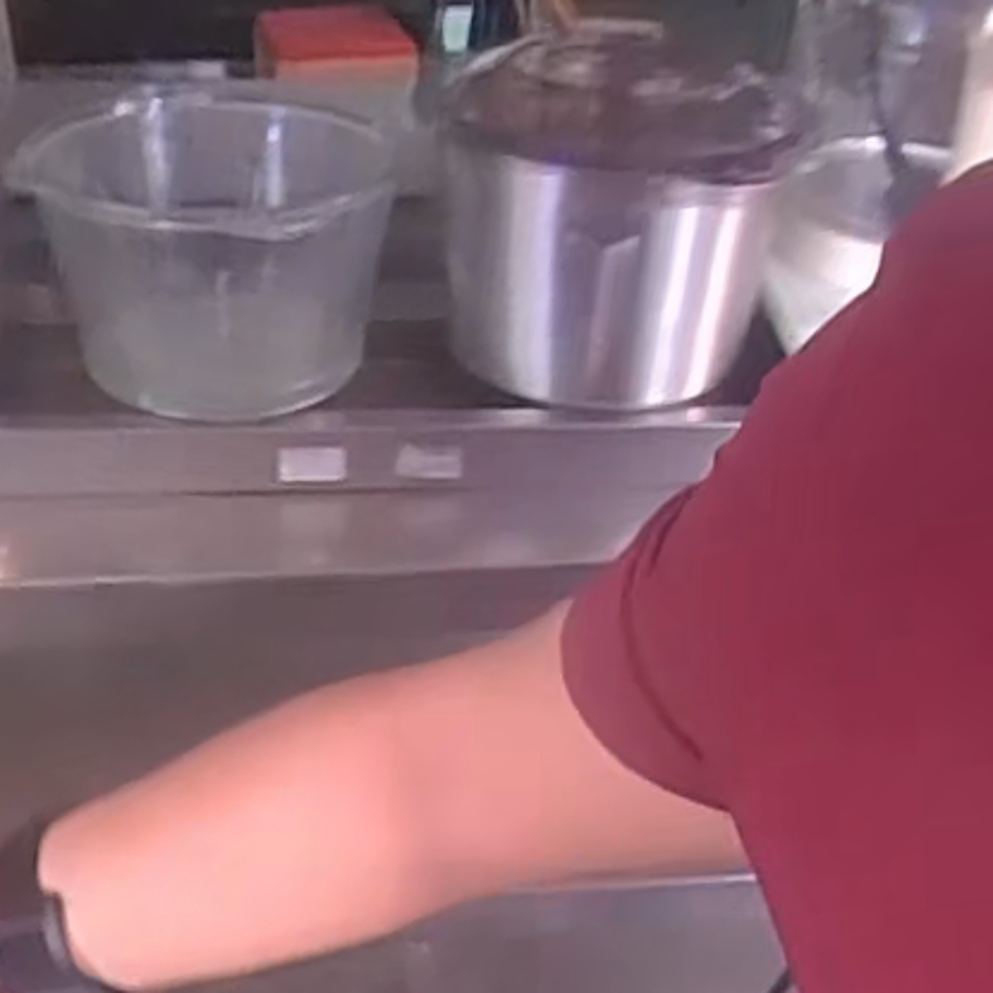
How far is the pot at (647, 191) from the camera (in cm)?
68.8
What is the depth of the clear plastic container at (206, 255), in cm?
72.1
